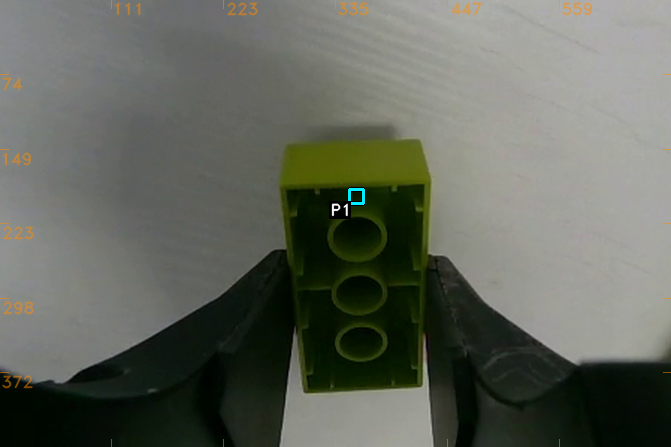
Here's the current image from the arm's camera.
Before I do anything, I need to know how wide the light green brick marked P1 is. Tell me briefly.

Just about 3.0 cm.

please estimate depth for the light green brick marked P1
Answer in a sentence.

Its depth is about 12.9 cm.

